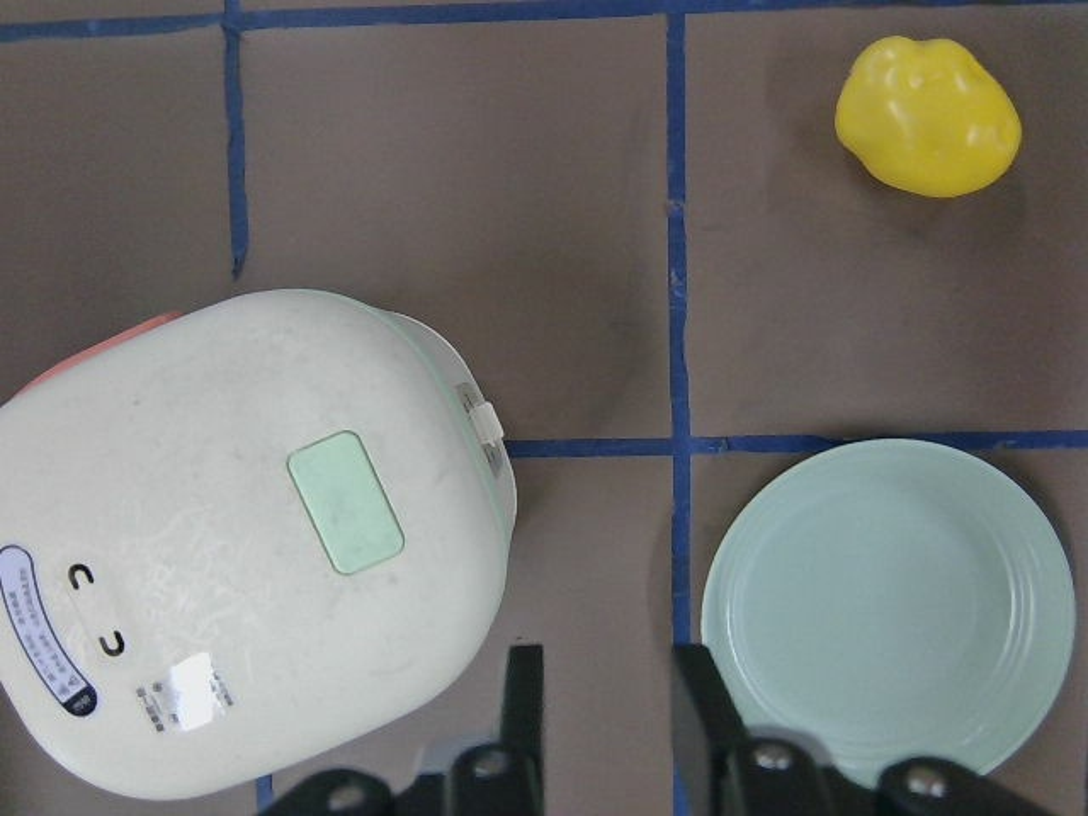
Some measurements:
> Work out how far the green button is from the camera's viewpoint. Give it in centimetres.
26.2 cm
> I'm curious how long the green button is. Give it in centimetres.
4.4 cm
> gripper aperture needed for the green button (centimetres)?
2.6 cm
